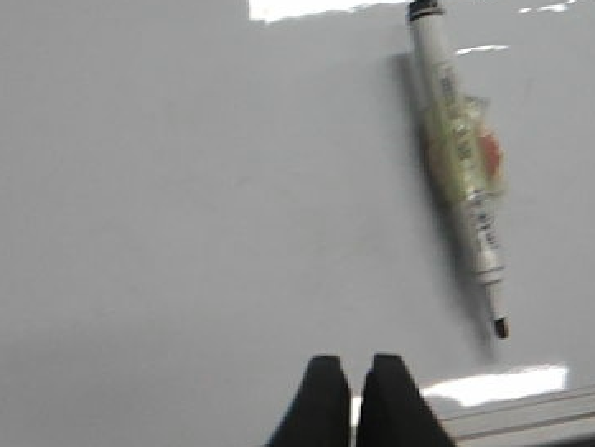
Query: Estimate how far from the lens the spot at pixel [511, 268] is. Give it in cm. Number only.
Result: 32.4
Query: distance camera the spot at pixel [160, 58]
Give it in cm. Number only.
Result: 33.6
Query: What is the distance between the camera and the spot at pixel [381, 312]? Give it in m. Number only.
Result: 0.319
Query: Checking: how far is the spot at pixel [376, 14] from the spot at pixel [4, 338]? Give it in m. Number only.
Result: 0.196
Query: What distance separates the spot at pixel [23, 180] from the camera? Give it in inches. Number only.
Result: 12.8
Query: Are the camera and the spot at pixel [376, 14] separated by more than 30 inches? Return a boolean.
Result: False
